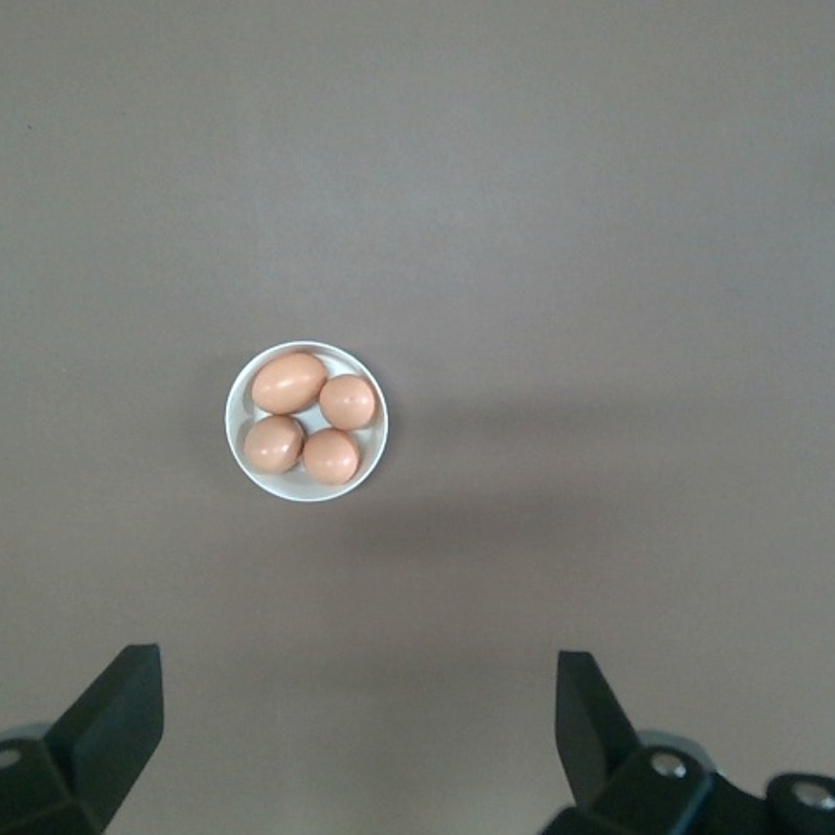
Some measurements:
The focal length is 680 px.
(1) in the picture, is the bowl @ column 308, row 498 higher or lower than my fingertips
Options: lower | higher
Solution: higher
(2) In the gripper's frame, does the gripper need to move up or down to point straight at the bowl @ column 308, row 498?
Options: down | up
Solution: down
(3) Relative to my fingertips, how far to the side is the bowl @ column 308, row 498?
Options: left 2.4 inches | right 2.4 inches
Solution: left 2.4 inches
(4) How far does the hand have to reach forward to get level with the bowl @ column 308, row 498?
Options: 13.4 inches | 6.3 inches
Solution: 13.4 inches
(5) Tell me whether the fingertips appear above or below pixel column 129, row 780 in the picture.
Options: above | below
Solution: above
